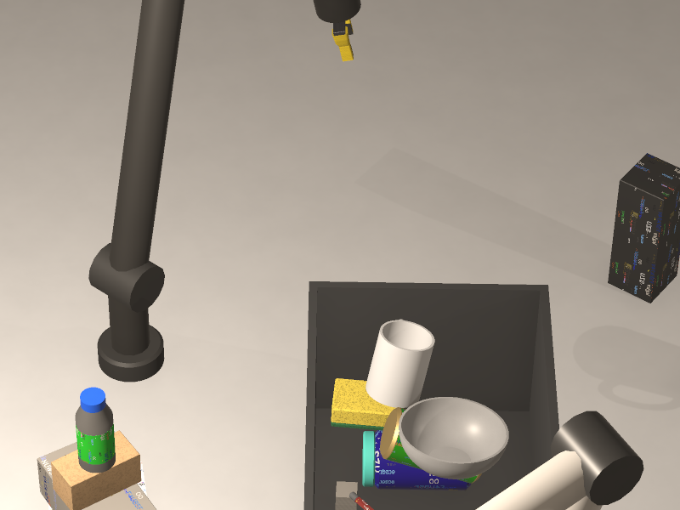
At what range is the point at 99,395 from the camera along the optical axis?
3070mm

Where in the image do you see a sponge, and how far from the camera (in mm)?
[357, 406], 3258 mm

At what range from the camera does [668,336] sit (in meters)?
3.52

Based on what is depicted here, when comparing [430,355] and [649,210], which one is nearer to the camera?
[430,355]

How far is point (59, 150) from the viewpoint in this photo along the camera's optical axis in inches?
148.97

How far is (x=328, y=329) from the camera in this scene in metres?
3.31

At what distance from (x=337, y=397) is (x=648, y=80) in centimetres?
91.8

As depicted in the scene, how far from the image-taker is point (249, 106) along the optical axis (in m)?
3.86

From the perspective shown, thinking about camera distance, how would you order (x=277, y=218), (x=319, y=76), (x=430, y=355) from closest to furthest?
(x=430, y=355), (x=277, y=218), (x=319, y=76)

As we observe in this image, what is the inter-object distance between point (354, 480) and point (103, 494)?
342mm

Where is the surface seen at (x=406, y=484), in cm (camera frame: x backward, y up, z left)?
(-326.1, -28.7, -8.3)

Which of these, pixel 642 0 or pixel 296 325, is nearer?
pixel 296 325

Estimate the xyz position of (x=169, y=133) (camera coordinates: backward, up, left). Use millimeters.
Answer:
(-3814, 177, 249)

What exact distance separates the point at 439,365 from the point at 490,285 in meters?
0.15

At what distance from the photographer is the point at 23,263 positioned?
3.60 meters

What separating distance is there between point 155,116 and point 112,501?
47.3cm

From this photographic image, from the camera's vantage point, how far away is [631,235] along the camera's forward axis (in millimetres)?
3510

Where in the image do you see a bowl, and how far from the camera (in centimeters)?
(452,437), 317.4 centimeters

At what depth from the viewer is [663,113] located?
386.6 centimetres
